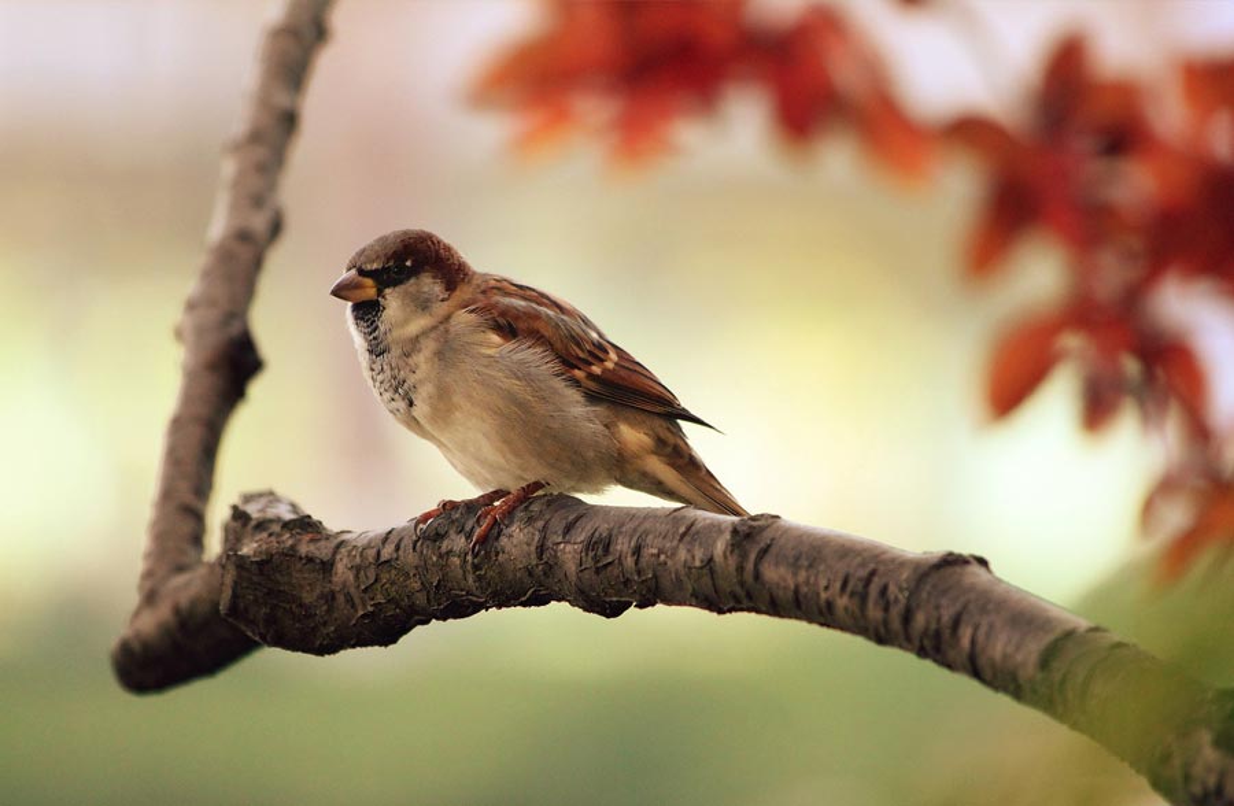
point [625, 587] camera range (inches):
18.2
d(point [1075, 187], the house sparrow at [512, 381]) (inches):
7.0
the house sparrow at [512, 381] depth from viewpoint (inches):
24.2
point [270, 588] range from camera (inches):
20.0
point [1075, 187] z distance from camera (inches):
24.5
